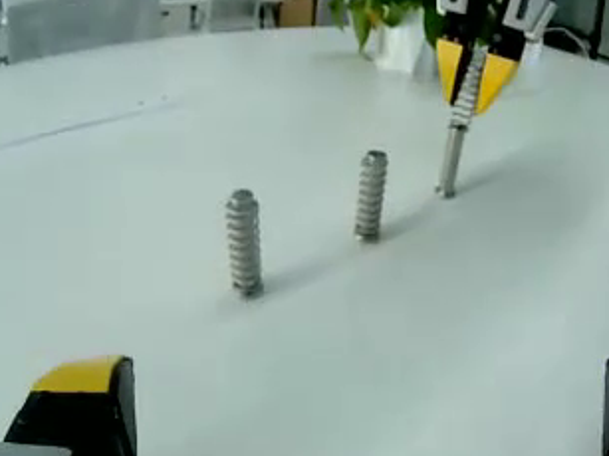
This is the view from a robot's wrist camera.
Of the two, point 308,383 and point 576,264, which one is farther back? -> Point 576,264.
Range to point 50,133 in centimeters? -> 41.9 cm.
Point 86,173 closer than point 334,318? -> No.
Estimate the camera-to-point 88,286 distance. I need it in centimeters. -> 22.2 cm.
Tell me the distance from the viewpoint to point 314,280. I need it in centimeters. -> 23.6 cm.
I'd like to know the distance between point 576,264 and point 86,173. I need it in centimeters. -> 40.0 cm.
